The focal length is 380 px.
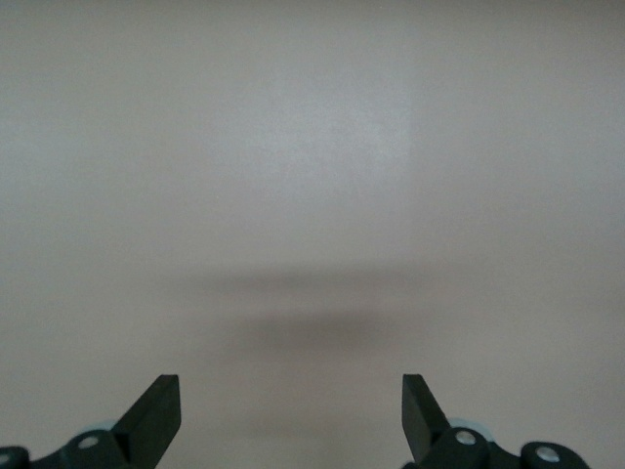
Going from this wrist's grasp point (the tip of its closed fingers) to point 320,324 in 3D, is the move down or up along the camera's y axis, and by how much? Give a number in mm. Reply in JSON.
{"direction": "down", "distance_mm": 61}

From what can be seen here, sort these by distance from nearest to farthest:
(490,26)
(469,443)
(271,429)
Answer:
(469,443), (490,26), (271,429)

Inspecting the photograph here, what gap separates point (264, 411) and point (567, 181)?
0.543 m

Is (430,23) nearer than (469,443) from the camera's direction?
No

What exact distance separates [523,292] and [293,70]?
17.50 inches

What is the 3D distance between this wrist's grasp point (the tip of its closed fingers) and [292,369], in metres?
0.409

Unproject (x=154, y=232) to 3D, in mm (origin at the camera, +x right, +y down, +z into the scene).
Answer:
(-226, -9, 530)

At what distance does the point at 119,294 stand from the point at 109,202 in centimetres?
13.2

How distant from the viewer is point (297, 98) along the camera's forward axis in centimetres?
50.7

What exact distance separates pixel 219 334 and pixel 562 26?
0.627m

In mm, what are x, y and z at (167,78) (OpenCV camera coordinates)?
(-199, -216, 506)

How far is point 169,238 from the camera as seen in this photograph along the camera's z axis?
53.1 centimetres

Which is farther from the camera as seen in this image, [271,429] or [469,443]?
[271,429]

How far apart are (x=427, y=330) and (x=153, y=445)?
18.49 inches

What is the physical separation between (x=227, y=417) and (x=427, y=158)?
472mm

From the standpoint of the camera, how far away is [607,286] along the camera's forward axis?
533mm

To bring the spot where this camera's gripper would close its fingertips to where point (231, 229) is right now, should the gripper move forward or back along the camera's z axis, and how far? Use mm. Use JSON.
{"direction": "forward", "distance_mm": 363}

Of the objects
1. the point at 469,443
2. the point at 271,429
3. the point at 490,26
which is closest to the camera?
the point at 469,443

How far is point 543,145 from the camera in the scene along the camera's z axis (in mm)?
511

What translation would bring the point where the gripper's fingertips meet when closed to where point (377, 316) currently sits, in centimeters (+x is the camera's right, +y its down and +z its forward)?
(9.9, 4.8, 37.6)

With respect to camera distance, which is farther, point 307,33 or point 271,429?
point 271,429

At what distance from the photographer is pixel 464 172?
51.5 centimetres

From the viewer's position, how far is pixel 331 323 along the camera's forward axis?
54.4cm

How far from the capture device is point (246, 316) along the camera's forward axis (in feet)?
1.781

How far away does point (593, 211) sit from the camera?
0.521 m

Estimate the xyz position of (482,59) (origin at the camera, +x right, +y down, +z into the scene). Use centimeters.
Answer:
(22.2, -23.8, 49.8)

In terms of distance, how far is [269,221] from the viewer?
525mm
